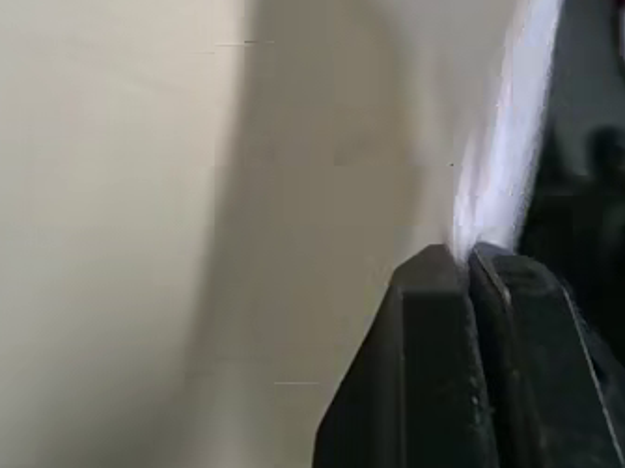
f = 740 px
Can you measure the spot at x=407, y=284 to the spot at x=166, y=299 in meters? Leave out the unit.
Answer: 0.073
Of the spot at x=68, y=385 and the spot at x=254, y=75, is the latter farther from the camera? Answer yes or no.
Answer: Yes
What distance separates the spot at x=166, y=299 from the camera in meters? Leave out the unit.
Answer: 0.139
